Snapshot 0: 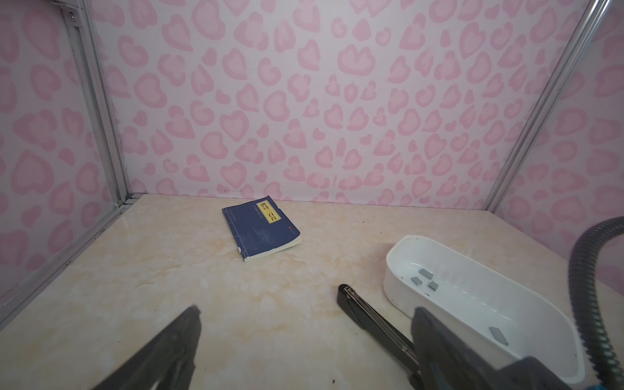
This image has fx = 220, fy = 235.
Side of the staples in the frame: right.
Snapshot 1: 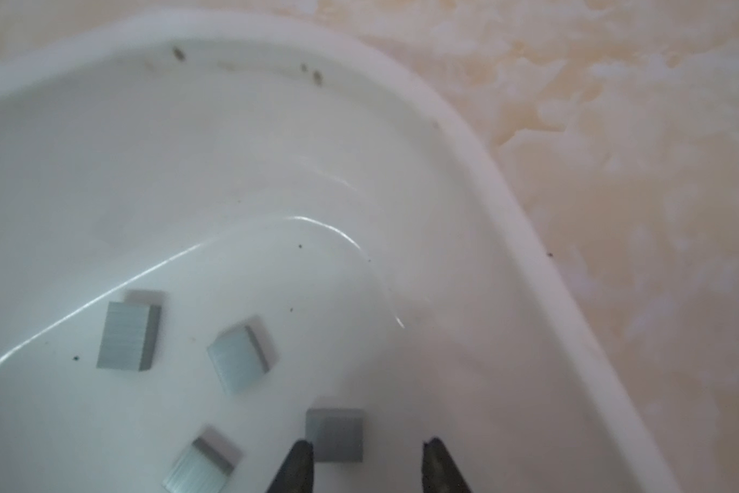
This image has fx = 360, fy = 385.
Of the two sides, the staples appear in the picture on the left.
